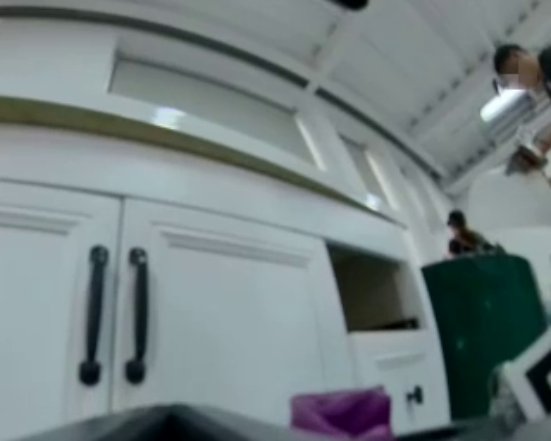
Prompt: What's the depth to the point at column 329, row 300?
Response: 356mm

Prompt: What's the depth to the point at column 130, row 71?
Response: 1580mm

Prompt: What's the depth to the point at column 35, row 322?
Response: 128mm

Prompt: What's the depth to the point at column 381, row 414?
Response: 157mm

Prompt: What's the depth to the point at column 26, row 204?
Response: 170mm

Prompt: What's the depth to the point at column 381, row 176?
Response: 2944mm

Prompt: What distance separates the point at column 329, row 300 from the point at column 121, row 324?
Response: 271mm

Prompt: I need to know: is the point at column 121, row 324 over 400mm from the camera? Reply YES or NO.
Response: NO

